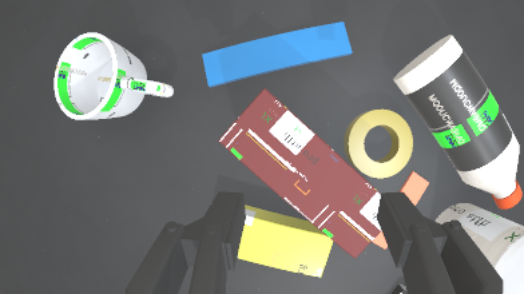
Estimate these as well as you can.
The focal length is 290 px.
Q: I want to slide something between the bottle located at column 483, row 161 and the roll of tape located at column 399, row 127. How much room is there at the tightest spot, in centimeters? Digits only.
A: 1.3
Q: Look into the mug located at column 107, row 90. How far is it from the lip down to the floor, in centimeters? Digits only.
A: 5.7
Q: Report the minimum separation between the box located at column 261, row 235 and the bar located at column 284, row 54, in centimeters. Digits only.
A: 10.2
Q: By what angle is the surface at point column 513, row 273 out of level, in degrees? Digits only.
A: 0
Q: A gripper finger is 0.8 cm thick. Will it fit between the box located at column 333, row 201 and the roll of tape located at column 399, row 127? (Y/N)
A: N
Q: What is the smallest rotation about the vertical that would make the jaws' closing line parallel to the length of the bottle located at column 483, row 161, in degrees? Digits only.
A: 50
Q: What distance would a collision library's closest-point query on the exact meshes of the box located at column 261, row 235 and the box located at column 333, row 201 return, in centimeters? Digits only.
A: 0.6
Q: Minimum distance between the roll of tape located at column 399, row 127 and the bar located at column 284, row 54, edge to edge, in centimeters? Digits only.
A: 5.3
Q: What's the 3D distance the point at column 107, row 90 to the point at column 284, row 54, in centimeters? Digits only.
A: 17.8
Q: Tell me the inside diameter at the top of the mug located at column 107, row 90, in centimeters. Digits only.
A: 6.5
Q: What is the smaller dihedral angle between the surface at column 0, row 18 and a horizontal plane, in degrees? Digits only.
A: 0
